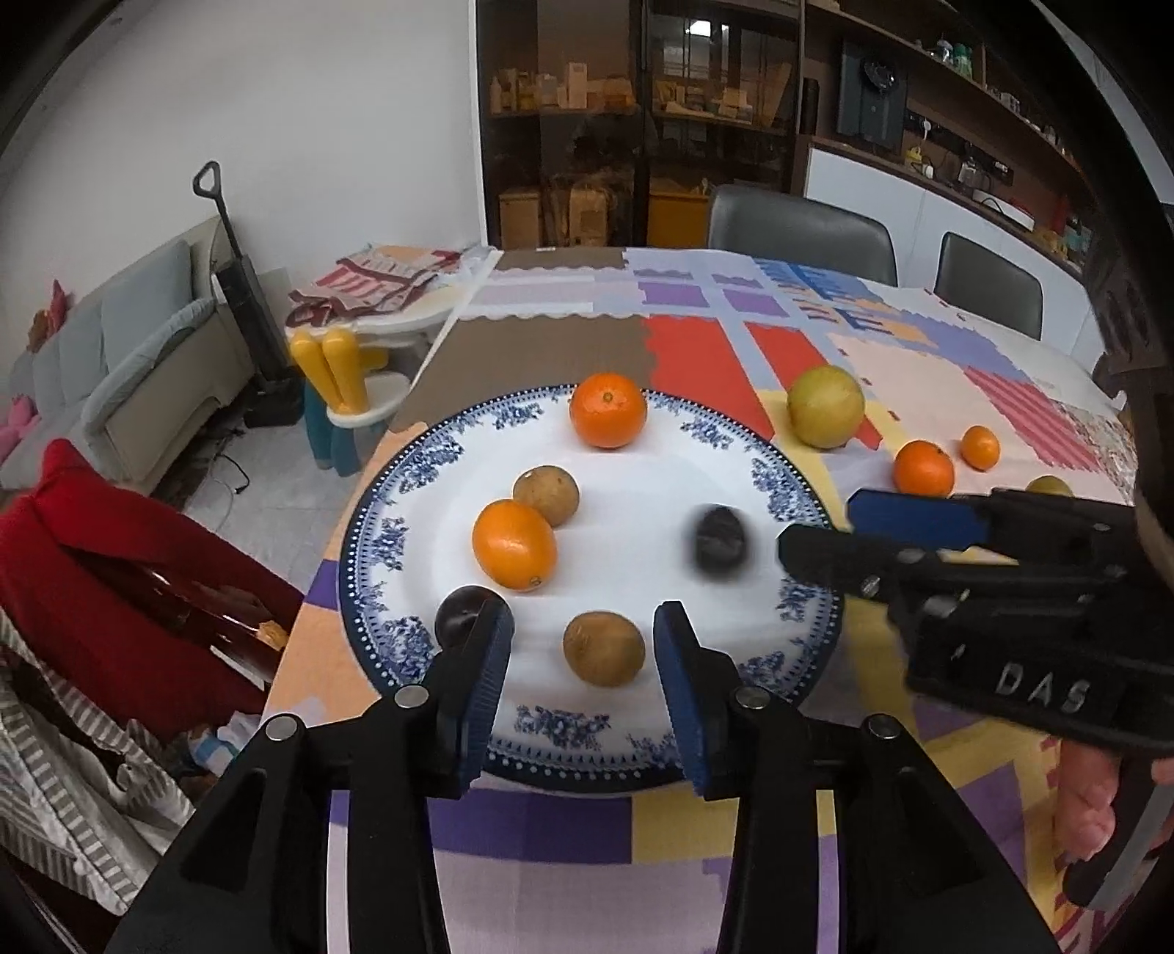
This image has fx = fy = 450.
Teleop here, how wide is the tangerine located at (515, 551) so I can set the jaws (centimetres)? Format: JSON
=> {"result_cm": 3}
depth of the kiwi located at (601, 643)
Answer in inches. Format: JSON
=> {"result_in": 5}
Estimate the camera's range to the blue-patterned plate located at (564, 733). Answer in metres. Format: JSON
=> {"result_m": 0.13}
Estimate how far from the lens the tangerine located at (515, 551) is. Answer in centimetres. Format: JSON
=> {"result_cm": 16}
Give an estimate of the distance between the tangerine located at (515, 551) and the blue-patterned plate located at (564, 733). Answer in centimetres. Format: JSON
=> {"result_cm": 7}
